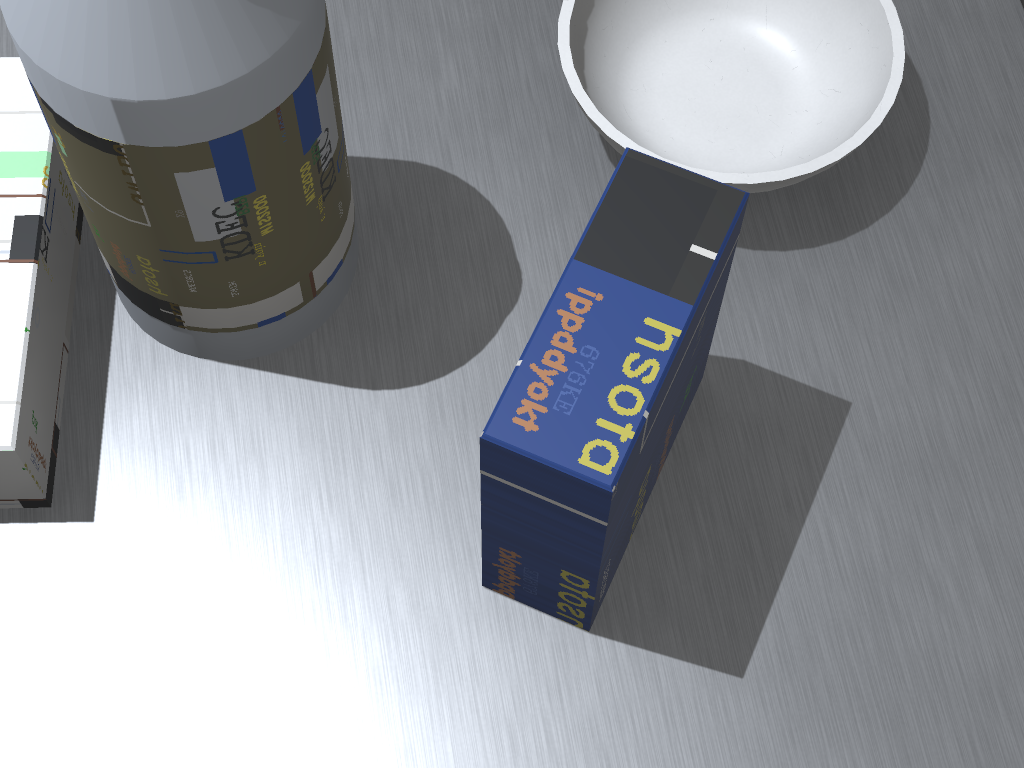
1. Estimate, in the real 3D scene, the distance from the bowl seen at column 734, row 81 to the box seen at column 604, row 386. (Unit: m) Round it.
Estimated: 0.16 m.
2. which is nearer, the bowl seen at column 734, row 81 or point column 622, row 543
Point column 622, row 543 is closer to the camera.
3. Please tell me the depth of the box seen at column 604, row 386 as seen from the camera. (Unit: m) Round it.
The camera is 0.31 m from the box seen at column 604, row 386.
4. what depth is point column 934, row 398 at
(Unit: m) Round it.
The depth is 0.41 m.
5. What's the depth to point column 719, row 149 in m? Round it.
Its depth is about 0.44 m.
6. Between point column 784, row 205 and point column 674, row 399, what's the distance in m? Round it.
0.10 m
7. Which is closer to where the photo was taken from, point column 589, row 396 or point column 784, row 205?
That would be point column 589, row 396.
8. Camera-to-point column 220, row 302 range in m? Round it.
About 0.39 m.
